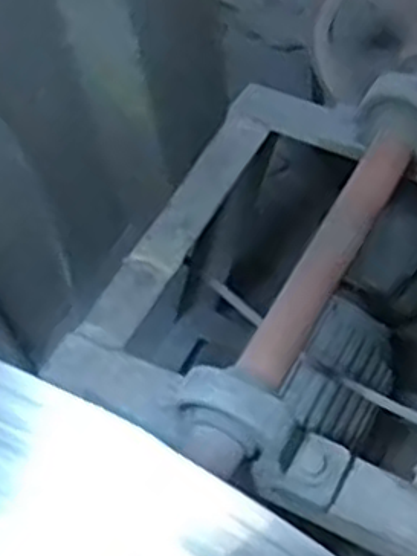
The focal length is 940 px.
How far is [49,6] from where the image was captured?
3.539ft

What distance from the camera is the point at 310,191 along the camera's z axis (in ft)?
4.452

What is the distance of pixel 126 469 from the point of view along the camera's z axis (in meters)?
0.462

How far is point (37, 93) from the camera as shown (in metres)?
1.185

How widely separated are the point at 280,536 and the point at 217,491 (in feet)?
0.121

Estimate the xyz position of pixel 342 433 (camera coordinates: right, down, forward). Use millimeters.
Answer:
(157, 179, 1098)

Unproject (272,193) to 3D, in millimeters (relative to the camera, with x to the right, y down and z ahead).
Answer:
(95, -126, 1382)

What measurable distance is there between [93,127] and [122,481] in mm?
822

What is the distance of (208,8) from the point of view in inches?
47.24

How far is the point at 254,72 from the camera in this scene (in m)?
1.247

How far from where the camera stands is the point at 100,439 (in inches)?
18.26

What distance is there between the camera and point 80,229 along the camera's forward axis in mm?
1319

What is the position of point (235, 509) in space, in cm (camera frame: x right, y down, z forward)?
(1.4, 10.8, 45.1)

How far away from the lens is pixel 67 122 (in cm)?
121.8

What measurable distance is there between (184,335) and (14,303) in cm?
23.5
